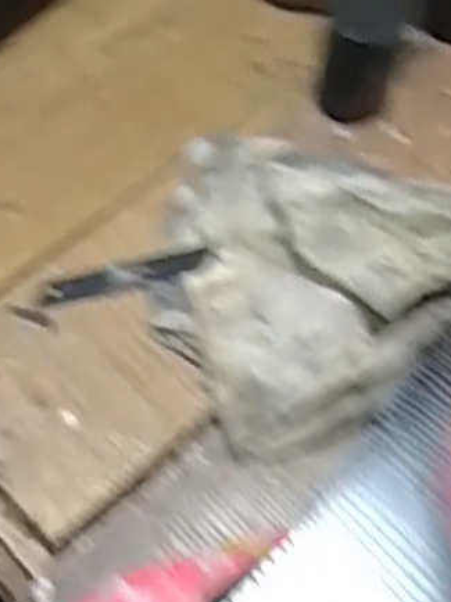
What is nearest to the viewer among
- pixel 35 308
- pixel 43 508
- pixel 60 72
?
pixel 43 508

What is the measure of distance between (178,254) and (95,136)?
9.8 centimetres

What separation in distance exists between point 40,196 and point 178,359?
13.2 centimetres

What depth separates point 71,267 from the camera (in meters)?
0.513

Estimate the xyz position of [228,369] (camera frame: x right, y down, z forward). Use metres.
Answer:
(0.001, 0.036, 0.476)

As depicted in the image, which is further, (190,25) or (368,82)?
(190,25)

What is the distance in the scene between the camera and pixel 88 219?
0.527 metres

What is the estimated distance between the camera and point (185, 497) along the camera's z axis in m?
0.453

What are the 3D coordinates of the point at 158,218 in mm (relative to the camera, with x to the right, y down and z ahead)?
(-37, -45, 522)

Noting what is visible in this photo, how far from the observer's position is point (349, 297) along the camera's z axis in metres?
0.489

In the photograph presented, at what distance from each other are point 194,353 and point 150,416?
4.2 cm

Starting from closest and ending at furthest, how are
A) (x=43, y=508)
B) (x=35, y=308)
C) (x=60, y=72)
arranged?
(x=43, y=508)
(x=35, y=308)
(x=60, y=72)

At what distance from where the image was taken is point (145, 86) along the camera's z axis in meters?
0.581

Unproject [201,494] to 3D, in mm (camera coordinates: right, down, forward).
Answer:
(-12, 97, 454)

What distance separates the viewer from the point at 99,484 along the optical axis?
453 millimetres

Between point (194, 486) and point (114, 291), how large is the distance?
0.390 ft

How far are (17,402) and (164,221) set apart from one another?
0.130 m

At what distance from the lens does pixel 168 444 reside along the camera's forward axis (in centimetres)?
46.6

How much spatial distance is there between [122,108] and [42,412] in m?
0.203

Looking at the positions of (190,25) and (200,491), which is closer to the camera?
(200,491)

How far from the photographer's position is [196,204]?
20.39 inches

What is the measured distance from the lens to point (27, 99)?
56.5 centimetres
